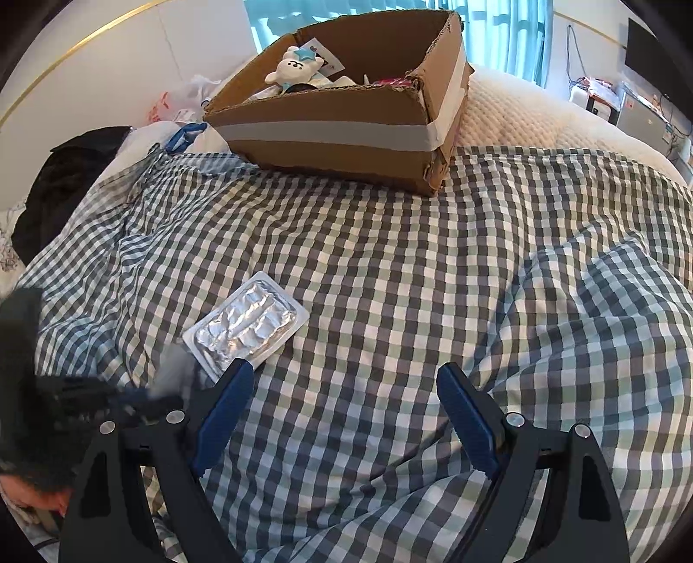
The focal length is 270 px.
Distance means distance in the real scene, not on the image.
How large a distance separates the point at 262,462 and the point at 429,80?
1.041 ft

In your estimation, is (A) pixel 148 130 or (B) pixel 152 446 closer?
(B) pixel 152 446

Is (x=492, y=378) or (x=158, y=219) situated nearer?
(x=492, y=378)

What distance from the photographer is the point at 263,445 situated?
0.582 ft

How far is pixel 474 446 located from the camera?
69 millimetres

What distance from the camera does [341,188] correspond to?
0.294 meters

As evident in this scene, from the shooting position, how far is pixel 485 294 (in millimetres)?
208

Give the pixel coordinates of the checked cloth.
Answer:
[412, 282]

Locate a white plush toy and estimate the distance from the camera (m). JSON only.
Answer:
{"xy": [295, 67], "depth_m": 0.238}

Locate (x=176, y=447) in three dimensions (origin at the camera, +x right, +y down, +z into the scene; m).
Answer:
(-0.045, 0.042, 0.051)

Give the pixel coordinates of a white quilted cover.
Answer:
[542, 117]

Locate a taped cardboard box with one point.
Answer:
[347, 130]

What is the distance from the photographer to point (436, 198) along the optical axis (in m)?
0.263

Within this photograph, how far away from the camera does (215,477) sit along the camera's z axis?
0.482 feet

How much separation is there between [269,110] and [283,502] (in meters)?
0.334

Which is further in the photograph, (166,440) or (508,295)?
(508,295)

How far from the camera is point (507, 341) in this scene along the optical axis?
0.571 feet

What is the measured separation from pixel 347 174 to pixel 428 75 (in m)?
0.153

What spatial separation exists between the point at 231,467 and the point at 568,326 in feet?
0.925

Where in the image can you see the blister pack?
(245, 323)

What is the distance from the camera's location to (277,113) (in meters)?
0.205

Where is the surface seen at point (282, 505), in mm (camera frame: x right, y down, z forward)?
(-46, 159, 145)
